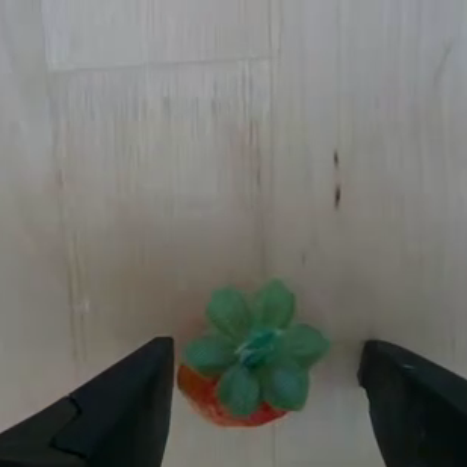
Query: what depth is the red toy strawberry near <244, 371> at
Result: 9.7 centimetres
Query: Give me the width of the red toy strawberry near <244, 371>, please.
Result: 2.3 centimetres
